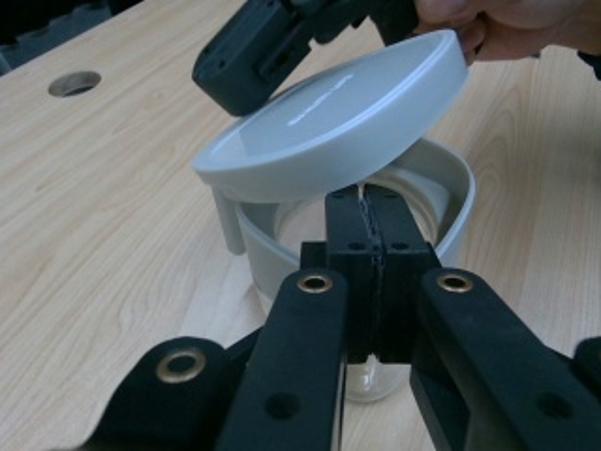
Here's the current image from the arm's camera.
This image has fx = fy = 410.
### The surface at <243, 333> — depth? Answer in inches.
about 8.7 in

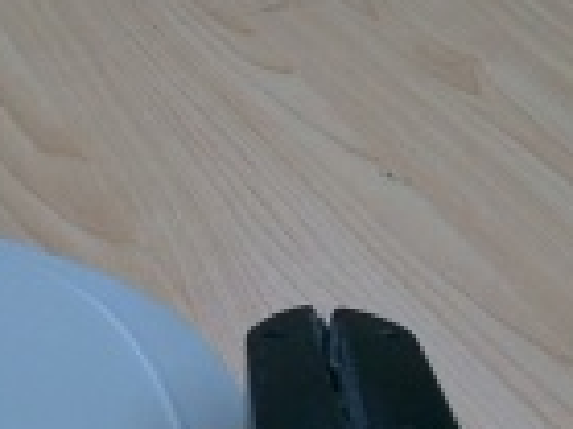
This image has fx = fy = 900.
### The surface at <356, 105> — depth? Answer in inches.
about 14.2 in

